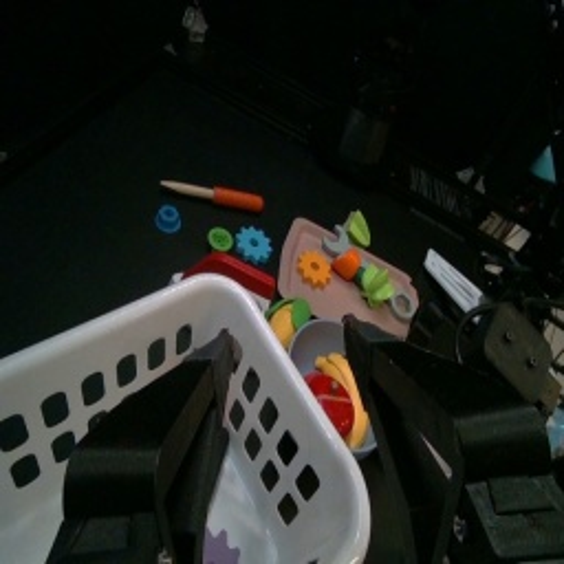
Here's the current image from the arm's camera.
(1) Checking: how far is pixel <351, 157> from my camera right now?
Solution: Roughly 63.4 cm.
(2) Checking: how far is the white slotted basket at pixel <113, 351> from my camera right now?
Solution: Roughly 23.9 cm.
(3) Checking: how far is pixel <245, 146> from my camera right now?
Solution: Roughly 61.3 cm.
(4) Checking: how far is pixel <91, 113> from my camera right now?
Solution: Roughly 52.3 cm.
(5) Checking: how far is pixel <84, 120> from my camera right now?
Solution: Roughly 51.4 cm.
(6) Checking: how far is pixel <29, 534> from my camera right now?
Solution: Roughly 25.1 cm.
